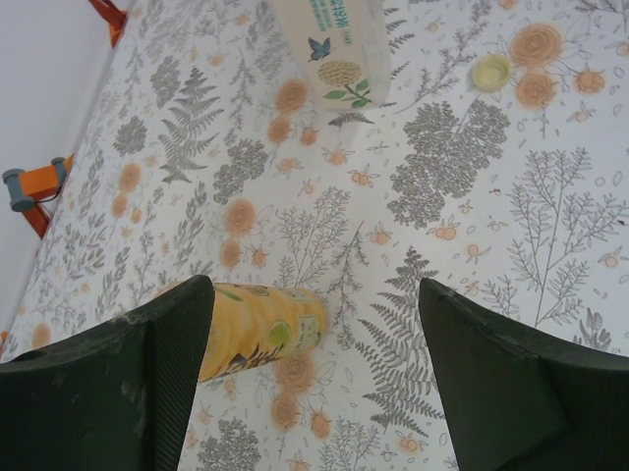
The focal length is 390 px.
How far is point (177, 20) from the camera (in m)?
0.530
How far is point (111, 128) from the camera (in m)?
0.551
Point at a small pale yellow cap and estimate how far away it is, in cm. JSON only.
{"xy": [489, 71], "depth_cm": 34.4}
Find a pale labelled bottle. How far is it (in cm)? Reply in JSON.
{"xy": [328, 49], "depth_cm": 24.1}
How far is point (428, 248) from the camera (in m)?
0.342
